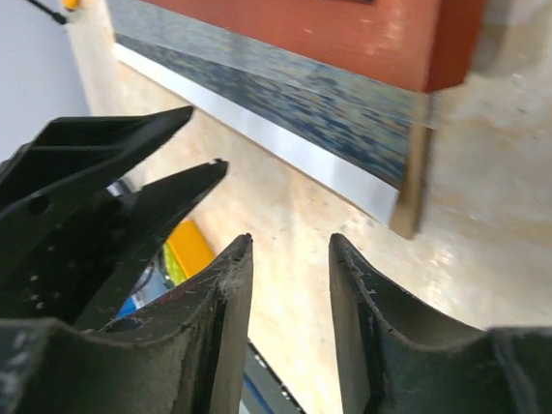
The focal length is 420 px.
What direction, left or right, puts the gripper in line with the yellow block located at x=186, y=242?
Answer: left
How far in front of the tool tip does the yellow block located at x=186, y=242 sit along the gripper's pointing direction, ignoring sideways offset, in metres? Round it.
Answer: 0.14
